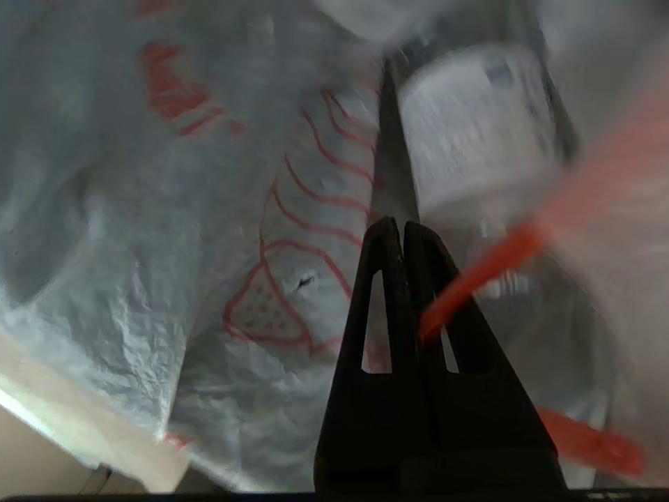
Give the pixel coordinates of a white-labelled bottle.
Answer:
(477, 125)

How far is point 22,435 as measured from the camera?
0.90 metres

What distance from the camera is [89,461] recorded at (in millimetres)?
992

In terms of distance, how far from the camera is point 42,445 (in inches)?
36.45

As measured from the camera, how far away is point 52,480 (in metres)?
0.93

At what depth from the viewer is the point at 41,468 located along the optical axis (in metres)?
0.92

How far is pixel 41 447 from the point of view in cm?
92.3
